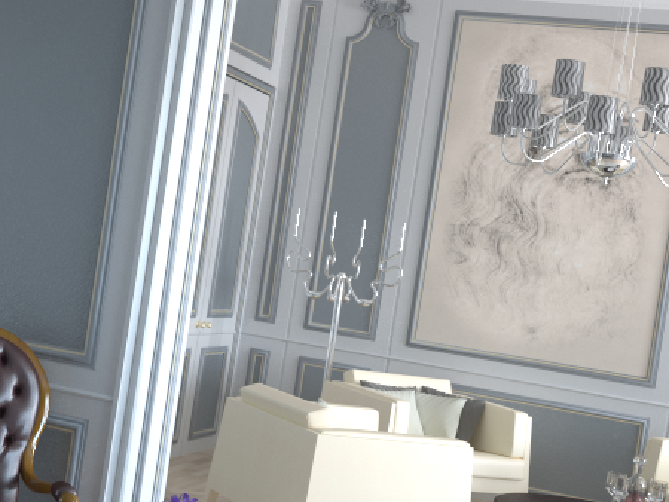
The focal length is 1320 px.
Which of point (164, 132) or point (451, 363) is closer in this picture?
point (164, 132)

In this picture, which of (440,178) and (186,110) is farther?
(440,178)

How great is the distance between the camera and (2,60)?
3.93 meters

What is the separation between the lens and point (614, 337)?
6974 mm

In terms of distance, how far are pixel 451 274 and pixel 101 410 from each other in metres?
3.69

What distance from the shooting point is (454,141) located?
23.8ft

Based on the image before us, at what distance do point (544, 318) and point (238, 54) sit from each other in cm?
212

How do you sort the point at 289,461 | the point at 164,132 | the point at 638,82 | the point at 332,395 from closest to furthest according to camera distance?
the point at 164,132 → the point at 289,461 → the point at 332,395 → the point at 638,82

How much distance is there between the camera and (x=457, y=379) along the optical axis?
7.19 meters

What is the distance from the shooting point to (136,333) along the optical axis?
12.4 ft

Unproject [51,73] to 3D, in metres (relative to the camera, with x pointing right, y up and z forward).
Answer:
(-0.84, 0.53, 3.88)

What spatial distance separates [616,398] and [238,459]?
257 centimetres

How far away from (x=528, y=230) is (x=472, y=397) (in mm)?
951

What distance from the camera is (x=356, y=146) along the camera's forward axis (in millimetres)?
7398

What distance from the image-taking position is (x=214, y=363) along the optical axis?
23.7ft

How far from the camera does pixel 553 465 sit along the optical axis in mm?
7029

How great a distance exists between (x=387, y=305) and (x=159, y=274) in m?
3.61

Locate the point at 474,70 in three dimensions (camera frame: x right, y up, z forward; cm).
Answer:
(75, 97, 724)

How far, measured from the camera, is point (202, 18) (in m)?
3.84

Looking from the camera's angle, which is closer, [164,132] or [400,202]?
[164,132]

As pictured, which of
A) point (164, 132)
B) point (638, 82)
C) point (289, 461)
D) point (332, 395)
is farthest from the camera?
point (638, 82)

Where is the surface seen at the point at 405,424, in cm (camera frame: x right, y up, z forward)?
(32, -79, 612)

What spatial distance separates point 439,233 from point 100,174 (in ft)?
12.0
